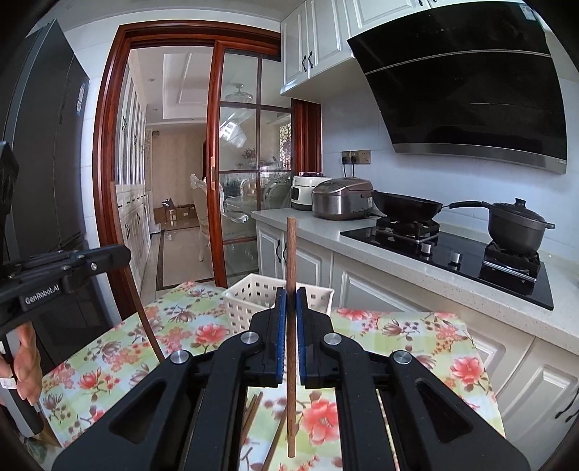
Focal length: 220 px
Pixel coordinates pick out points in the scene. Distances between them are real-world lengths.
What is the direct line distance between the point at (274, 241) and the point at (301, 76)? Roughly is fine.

1.04 m

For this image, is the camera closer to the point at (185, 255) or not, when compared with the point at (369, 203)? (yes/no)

no

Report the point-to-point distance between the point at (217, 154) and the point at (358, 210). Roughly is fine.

0.96 m

